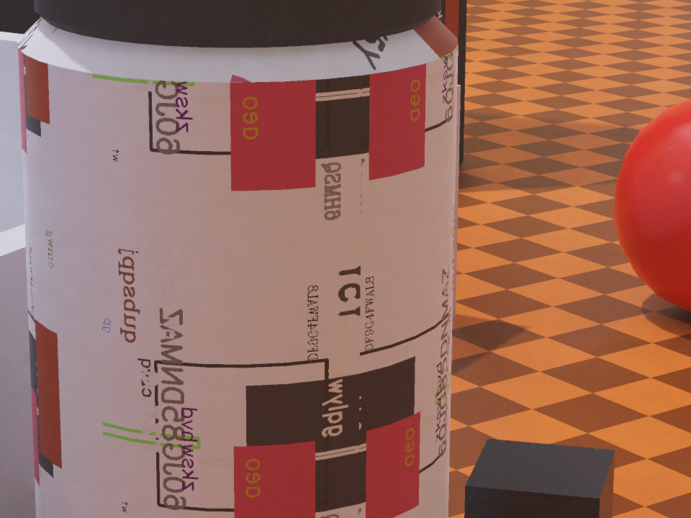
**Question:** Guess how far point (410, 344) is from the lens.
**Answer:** Approx. 39.6 cm.

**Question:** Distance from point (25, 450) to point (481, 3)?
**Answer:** Approx. 82.3 cm.

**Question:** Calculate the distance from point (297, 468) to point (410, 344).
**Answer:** Approx. 3.2 cm.

